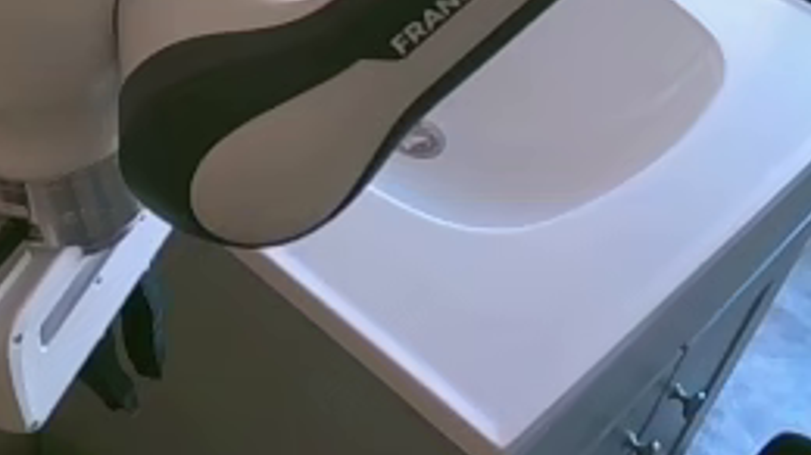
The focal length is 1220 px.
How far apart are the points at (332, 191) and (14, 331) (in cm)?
18.2
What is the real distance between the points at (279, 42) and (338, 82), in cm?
2.6
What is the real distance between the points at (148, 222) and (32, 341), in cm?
10.4
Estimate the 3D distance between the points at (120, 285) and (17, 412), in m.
0.091
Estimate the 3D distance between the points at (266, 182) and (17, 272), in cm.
17.5
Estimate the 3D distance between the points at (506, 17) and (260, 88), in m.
0.094
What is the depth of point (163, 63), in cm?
45.0
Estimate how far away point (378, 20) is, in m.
0.427
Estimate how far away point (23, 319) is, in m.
0.554
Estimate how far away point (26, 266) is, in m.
0.565
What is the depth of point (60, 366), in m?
0.597
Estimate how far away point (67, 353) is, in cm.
60.0
